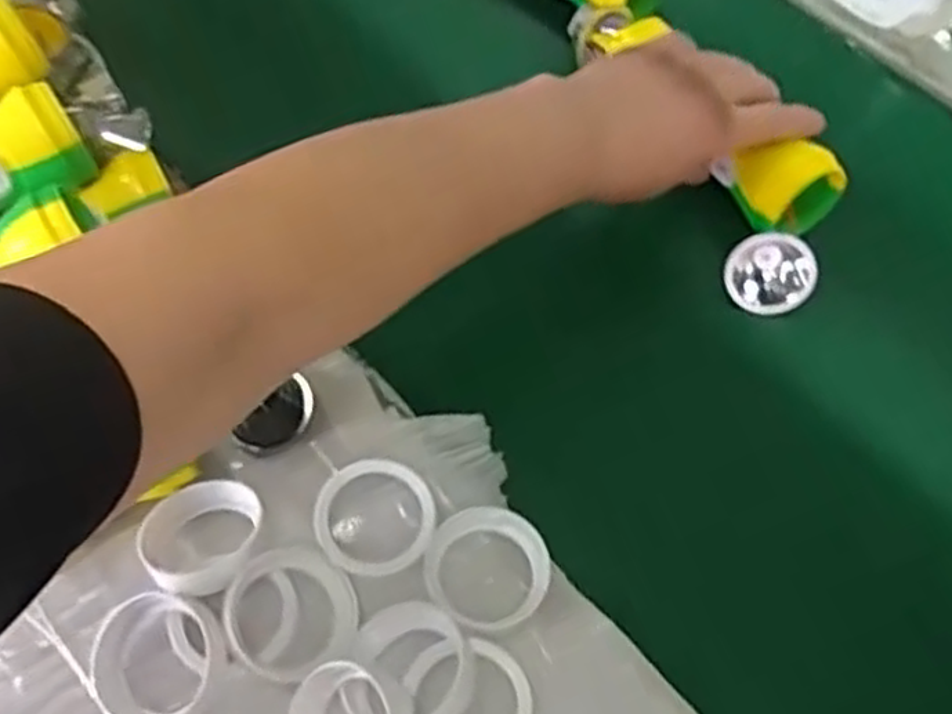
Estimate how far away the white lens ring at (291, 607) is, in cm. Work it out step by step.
Endpoints: (222, 615), (359, 615)
True span ≈ 5.7 cm
Span in pixels = 359 − 222 = 137 px
Focal length ≈ 910 px
Depth = focal length × true span / span in pixels = 910 × 5.7 / 137 = 37.9 cm
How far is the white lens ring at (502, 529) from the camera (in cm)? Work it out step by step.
Endpoints: (423, 569), (553, 569)
True span ≈ 5.6 cm
Span in pixels = 553 − 423 = 130 px
Depth = focal length × true span / span in pixels = 910 × 5.6 / 130 = 39.2 cm
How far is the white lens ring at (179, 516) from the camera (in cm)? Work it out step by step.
Endpoints: (137, 532), (260, 531)
True span ≈ 5.3 cm
Span in pixels = √((260 − 137)² + (532 − 531)²) = 123 px
Depth = focal length × true span / span in pixels = 910 × 5.3 / 123 = 39.2 cm
